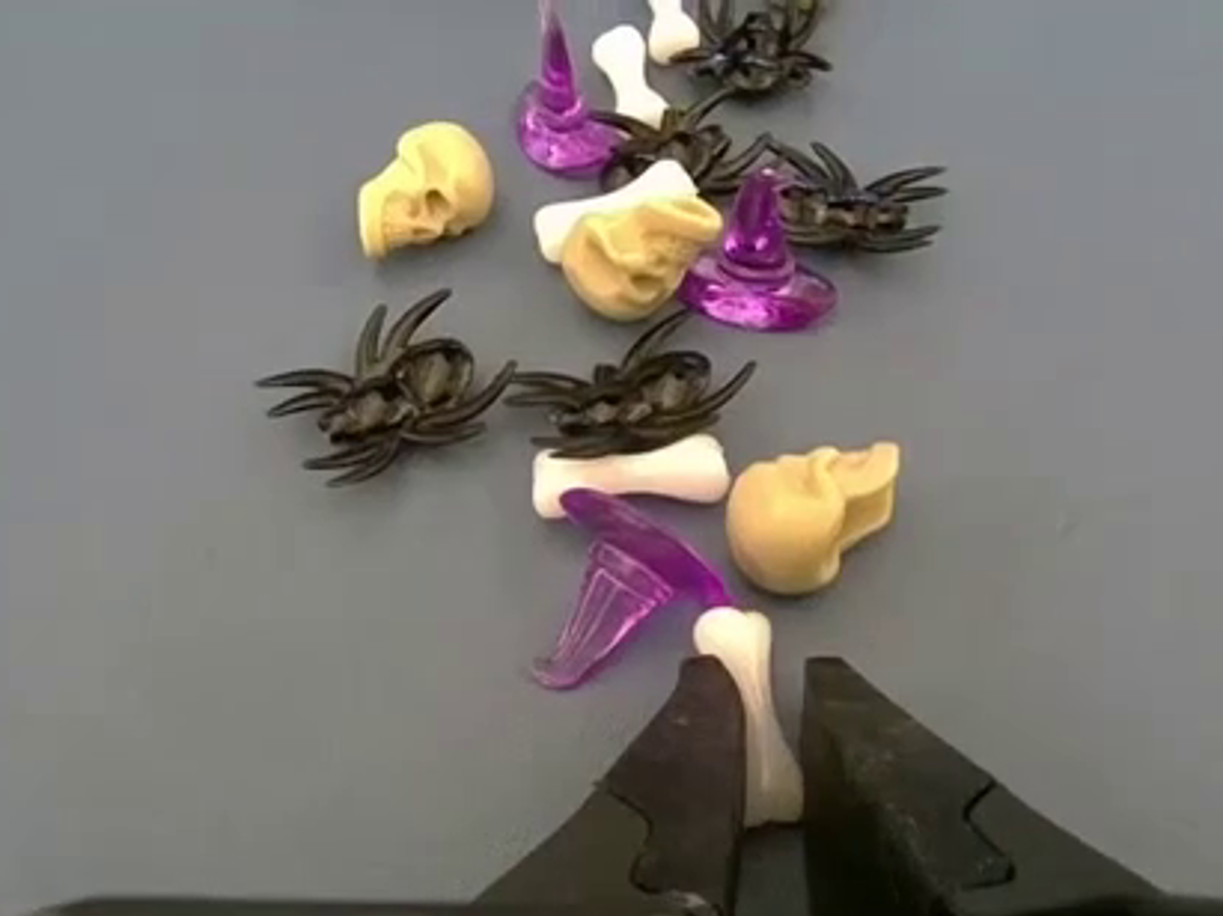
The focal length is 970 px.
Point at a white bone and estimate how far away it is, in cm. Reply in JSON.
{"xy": [751, 709], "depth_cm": 9.2}
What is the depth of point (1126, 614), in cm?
11.7
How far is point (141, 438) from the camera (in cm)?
13.4
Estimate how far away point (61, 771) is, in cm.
11.2
